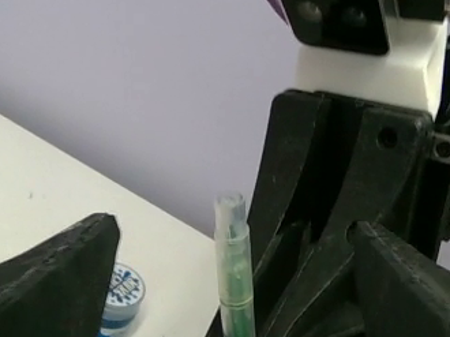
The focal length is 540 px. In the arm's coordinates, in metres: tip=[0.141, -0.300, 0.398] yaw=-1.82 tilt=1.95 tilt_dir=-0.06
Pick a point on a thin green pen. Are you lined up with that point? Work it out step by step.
Thin green pen: at (231, 214)
Where the gripper would land if it went straight down: (231, 231)
Gap right in the image ≈ -0.003 m
Gap up in the image ≈ -0.005 m (measured in the arm's xy plane; from this camera angle, the point appears above the landing spot)
Image right, in the arm's axes = (cos(yaw), sin(yaw)) = (cos(-1.82), sin(-1.82)) = (-0.247, -0.969)
Image up, in the arm's axes = (-sin(yaw), cos(yaw)) = (0.969, -0.247)
Move = gap right · image right + gap up · image up = -0.003 · (-0.247, -0.969) + (-0.005) · (0.969, -0.247) = (-0.004, 0.004) m
Goal = tip + move = (0.141, -0.300) + (-0.004, 0.004) = (0.137, -0.296) m
Length of the move = √((-0.004)² + 0.004²) = 0.006 m
Lined up (within 0.02 m)? 0.006 < 0.02, so yes
